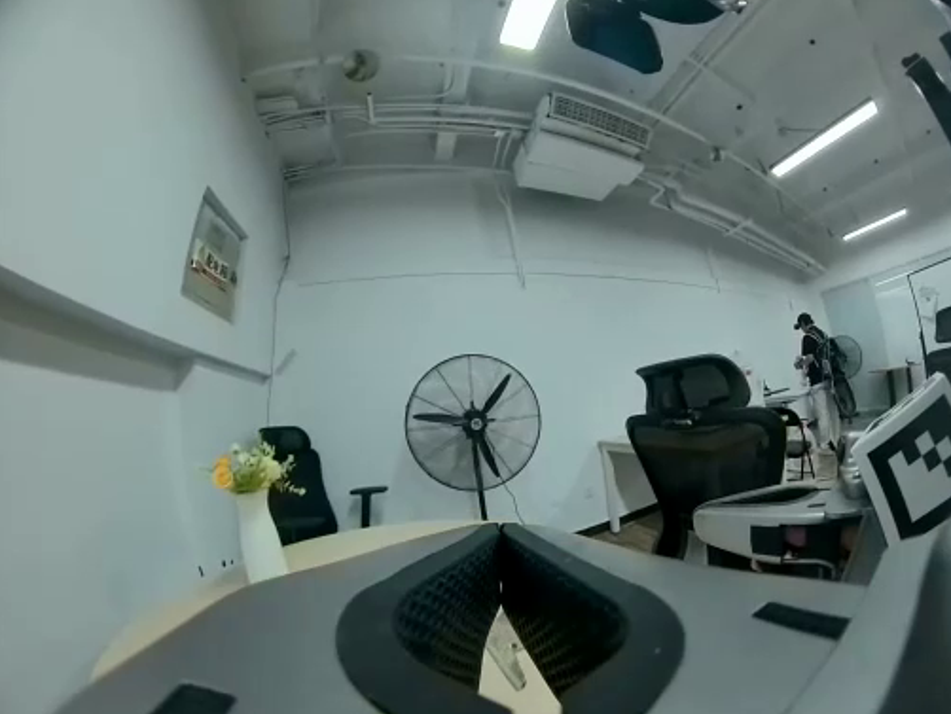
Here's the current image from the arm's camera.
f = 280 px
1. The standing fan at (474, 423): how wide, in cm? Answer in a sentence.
The width across the standing fan at (474, 423) works out to 81.5 centimetres.
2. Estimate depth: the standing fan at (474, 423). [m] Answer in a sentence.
The camera is separated from the standing fan at (474, 423) by 1.636 metres.
